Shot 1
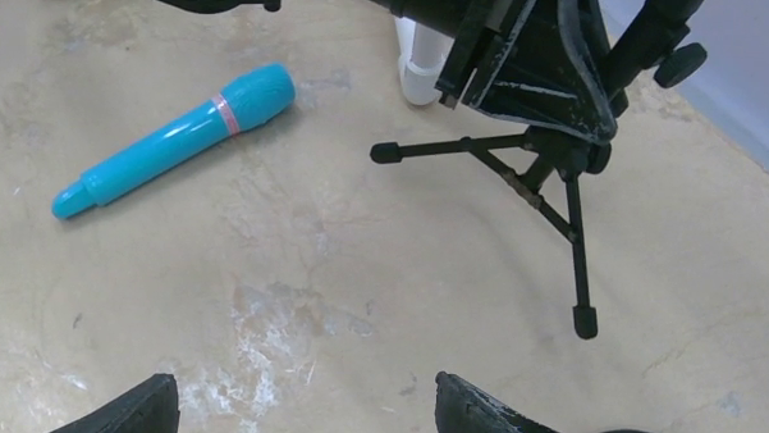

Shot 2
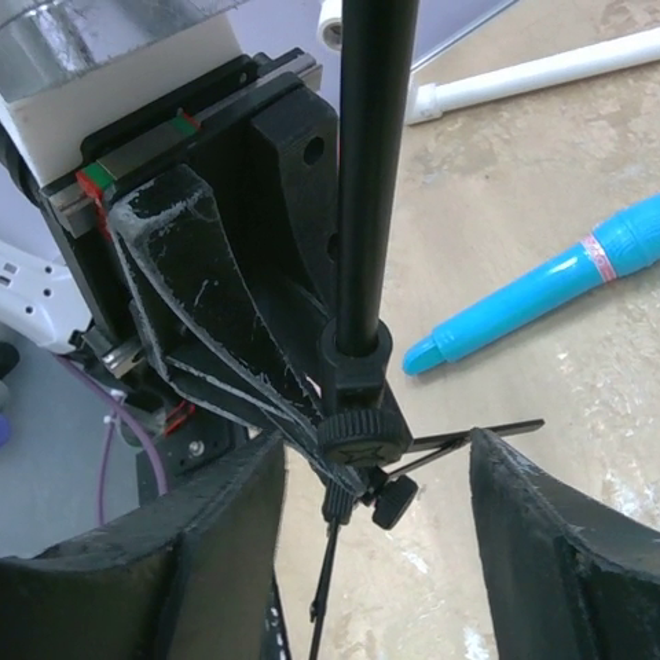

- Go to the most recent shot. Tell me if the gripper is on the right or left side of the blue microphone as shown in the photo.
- left
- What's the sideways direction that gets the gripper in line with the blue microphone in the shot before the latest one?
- left
